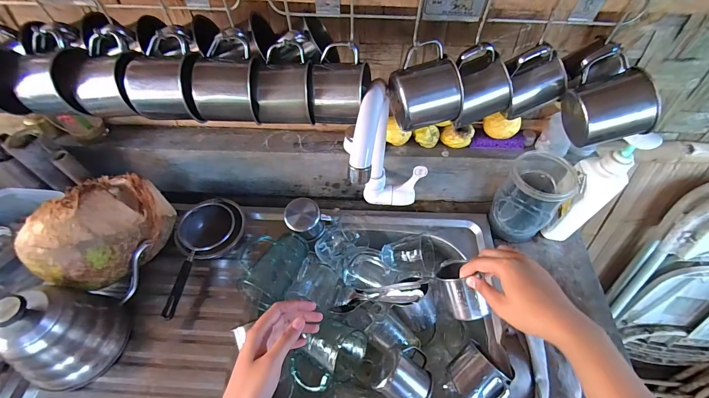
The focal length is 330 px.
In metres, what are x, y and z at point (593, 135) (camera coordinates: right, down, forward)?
(0.240, -0.063, 0.327)

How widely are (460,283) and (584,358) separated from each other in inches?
5.93

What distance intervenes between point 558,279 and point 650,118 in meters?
0.350

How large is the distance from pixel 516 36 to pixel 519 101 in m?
0.220

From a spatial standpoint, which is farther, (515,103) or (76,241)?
(76,241)

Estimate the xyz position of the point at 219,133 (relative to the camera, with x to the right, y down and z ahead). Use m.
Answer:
(-0.271, -0.131, 0.656)

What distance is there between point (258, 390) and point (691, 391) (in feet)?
4.583

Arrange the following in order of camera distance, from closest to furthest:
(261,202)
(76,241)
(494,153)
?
1. (76,241)
2. (494,153)
3. (261,202)

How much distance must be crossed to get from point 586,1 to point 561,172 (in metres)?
0.340

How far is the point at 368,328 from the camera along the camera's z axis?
1.643ft

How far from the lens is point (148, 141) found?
635 millimetres

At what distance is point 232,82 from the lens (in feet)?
1.068

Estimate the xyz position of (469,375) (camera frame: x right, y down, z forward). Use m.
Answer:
(0.160, 0.245, 0.452)

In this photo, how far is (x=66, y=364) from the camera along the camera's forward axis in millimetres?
465

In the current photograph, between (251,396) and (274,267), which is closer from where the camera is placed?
(251,396)

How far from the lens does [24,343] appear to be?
41.4 centimetres

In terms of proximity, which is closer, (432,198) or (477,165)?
(477,165)

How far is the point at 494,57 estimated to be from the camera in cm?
34.6

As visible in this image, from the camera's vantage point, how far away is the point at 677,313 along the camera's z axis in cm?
77.1

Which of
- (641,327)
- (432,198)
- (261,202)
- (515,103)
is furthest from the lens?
(641,327)

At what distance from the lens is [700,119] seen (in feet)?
1.958

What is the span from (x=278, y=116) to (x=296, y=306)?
0.220 metres

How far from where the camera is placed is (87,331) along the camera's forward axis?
0.463 metres
